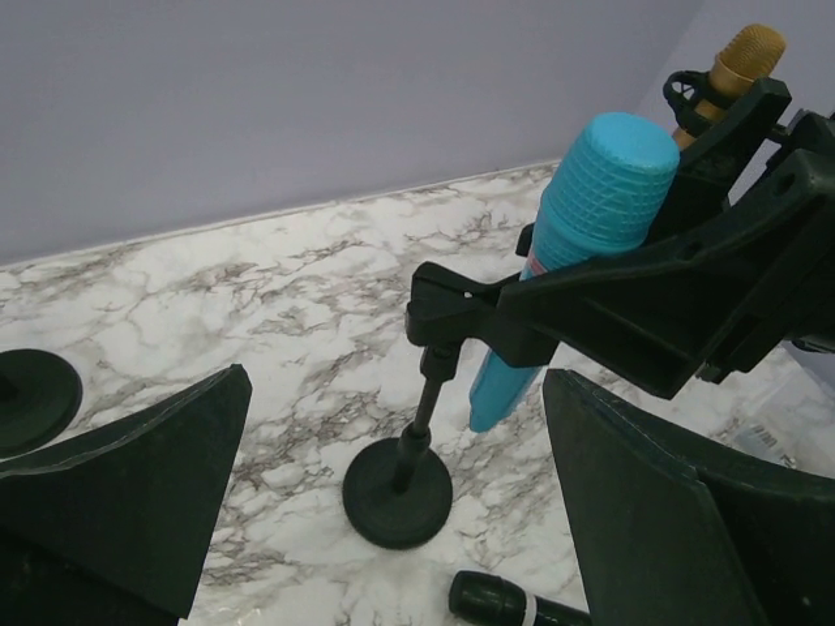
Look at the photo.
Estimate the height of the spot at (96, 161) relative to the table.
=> 11.4 cm.
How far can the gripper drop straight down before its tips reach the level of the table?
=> 38.7 cm.
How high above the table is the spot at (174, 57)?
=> 22.0 cm.
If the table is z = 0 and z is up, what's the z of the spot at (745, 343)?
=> 38.5 cm.
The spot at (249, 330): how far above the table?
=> 0.0 cm.
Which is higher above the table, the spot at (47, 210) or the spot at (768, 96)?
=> The spot at (768, 96).
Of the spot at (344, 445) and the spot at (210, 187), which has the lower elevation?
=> The spot at (344, 445).
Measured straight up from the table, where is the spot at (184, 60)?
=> 21.7 cm.
